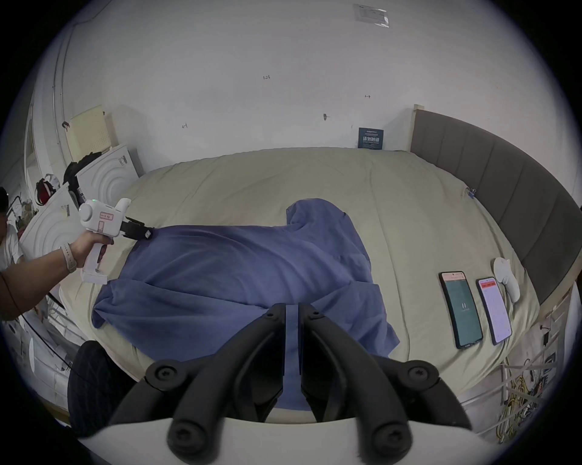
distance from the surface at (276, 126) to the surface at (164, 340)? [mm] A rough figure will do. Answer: 1150 mm
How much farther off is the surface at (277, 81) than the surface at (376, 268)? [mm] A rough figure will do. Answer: 463 mm
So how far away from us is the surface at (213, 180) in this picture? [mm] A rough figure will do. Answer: 654 mm
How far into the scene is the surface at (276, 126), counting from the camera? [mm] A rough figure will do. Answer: 962 mm
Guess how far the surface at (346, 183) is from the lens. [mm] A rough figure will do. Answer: 535 mm
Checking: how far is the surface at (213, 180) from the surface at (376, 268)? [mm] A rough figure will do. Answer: 668 mm
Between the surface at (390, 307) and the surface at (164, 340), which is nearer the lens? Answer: The surface at (164, 340)
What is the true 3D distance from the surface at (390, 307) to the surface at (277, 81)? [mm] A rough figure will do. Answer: 1177 mm
